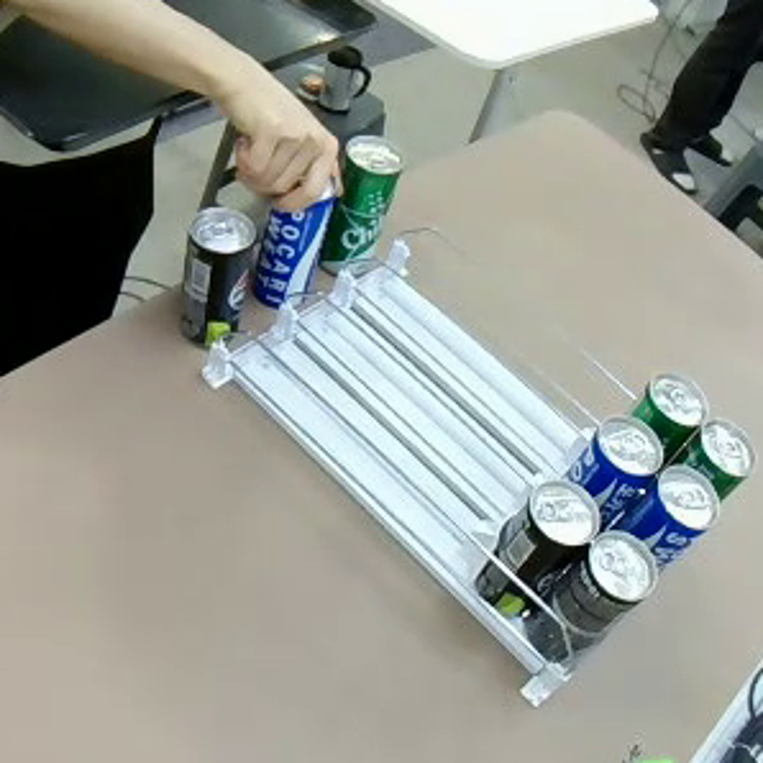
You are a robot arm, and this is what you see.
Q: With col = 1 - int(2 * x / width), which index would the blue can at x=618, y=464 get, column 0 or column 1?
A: column 0
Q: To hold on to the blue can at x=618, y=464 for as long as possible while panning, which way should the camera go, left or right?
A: right
